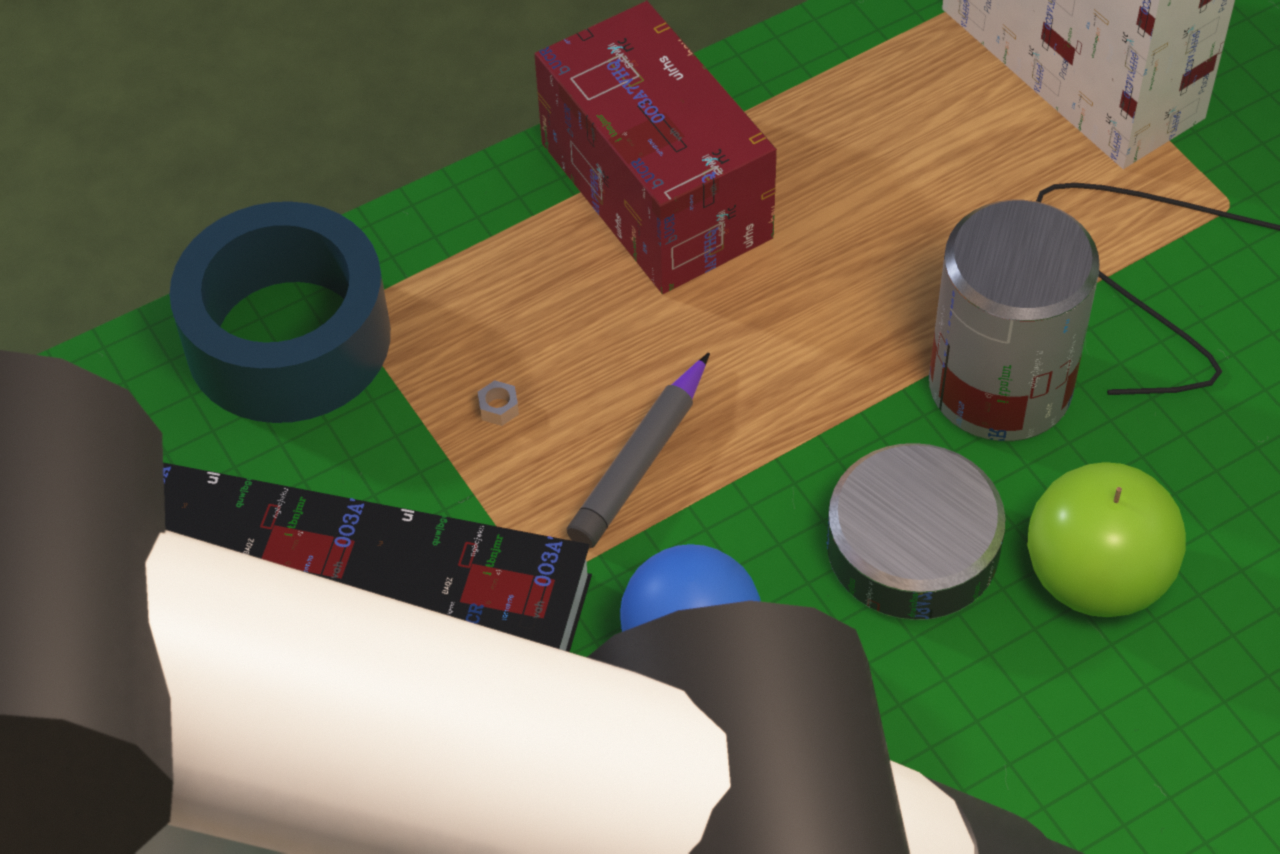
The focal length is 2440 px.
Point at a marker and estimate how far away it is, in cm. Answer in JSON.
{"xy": [635, 457], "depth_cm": 122.0}
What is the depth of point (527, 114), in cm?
257.4
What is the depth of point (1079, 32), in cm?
130.7
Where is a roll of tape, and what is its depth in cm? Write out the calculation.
Location: (257, 264)
Edges: (260, 204), (299, 420)
Apparent span = √((299 − 260)² + (420 − 204)²) = 219 px
Real span ≈ 11.8 cm
Depth = focal length × real span ÷ apparent span = 2440 × 11.8 ÷ 219 = 131.5 cm
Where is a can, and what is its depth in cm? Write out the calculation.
Location: (1012, 319)
Edges: (996, 440), (1030, 201)
Apparent span = √((1030 − 996)² + (440 − 201)²) = 241 px
Real span ≈ 12.5 cm
Depth = focal length × real span ÷ apparent span = 2440 × 12.5 ÷ 241 = 126.6 cm
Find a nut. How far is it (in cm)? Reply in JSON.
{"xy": [498, 393], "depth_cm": 125.9}
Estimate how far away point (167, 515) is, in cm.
119.3
